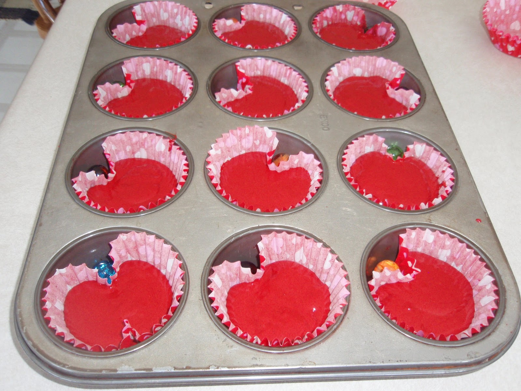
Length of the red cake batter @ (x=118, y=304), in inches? Roughly 2.0 in at its longest.
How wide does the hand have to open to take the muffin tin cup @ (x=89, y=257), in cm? I'd say 7.2 cm.
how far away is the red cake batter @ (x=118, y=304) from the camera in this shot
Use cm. Estimated at 27.4 cm.
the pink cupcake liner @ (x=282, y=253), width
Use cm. Probably around 6.6 cm.
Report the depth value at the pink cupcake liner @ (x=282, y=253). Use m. Roughly 0.293 m.
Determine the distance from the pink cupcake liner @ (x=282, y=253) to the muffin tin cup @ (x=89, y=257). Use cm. 9.6 cm or so.
